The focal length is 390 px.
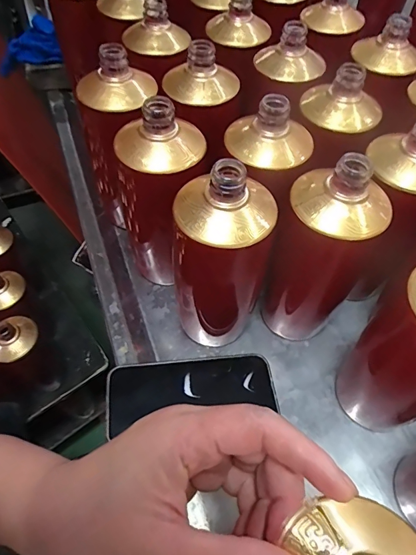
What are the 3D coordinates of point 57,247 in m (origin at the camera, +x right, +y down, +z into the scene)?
(-0.488, -0.098, 1.253)

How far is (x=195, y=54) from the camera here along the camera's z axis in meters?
0.368

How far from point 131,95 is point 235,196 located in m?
0.190

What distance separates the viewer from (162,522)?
16.0 centimetres

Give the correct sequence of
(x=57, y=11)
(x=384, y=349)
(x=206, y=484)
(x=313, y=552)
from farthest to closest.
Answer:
(x=57, y=11), (x=384, y=349), (x=206, y=484), (x=313, y=552)

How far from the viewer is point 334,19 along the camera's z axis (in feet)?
1.531

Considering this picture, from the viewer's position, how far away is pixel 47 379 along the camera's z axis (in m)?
0.698

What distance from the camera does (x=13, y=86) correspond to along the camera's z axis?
63.6cm

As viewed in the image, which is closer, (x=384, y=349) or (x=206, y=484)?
(x=206, y=484)

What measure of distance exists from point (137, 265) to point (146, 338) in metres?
0.099

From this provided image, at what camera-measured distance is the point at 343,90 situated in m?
0.356

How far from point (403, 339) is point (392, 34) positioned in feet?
1.093

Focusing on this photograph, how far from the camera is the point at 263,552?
154mm

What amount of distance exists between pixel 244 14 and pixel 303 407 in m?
0.440

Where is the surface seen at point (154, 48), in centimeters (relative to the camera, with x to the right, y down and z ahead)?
(-5.9, -25.0, 42.2)

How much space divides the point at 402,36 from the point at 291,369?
1.213 feet

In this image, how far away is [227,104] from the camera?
0.380 metres

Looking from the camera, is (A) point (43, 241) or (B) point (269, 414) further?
(A) point (43, 241)

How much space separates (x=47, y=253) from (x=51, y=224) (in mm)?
93

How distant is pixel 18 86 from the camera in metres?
0.635

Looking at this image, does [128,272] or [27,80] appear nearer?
[128,272]

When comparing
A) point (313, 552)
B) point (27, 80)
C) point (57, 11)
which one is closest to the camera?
point (313, 552)

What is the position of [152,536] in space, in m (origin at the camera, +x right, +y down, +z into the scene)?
(-0.023, 0.106, 0.157)
